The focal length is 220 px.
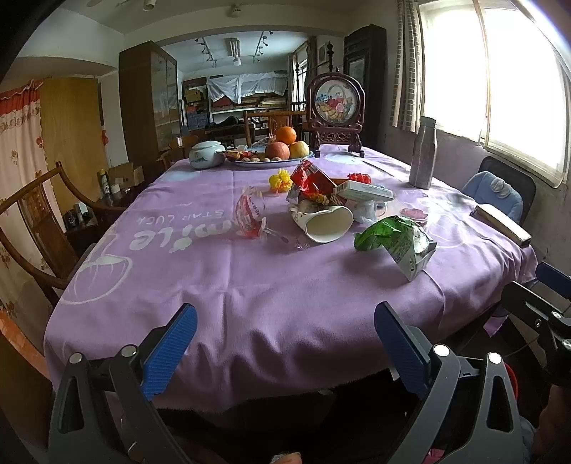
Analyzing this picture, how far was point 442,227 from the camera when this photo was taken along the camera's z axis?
344 millimetres

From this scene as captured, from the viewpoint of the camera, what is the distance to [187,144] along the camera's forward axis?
200.3 cm

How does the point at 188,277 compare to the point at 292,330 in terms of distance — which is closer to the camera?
the point at 292,330

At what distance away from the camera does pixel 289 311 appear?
201mm

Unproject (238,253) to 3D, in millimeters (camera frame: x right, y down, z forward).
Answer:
(-67, 14, 295)

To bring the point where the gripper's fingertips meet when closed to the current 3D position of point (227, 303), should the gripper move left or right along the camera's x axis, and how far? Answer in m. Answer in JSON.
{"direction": "left", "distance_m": 0.059}

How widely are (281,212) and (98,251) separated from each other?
0.35 metres

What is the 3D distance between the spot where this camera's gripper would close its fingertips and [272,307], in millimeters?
79

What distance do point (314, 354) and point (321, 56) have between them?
3.64 metres

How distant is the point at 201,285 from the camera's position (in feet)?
0.79

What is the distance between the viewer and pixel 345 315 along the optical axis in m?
0.20

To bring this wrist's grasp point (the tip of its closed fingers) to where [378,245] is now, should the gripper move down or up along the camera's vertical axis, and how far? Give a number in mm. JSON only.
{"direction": "up", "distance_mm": 32}

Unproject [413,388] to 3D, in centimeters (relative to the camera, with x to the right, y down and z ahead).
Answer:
(4.9, 5.7, 6.1)

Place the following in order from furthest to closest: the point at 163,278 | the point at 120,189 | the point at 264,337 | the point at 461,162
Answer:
the point at 120,189 > the point at 461,162 > the point at 163,278 > the point at 264,337

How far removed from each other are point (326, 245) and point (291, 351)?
6.52 inches

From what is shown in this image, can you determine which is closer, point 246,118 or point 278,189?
point 278,189

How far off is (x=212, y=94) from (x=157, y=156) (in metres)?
3.34

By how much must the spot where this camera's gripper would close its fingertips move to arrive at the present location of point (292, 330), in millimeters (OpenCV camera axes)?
(5, 43, 54)

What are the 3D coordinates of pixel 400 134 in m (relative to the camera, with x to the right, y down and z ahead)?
(0.982, -0.940, 1.553)

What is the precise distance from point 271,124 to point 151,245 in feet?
4.98

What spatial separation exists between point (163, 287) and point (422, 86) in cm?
187.7

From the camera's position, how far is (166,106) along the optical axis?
222.4cm

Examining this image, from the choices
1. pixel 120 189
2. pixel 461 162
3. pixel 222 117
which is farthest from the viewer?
pixel 222 117

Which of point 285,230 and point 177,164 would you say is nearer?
point 285,230

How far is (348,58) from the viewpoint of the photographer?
167.0cm

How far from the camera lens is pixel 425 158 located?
0.49 metres

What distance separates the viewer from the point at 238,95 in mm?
4318
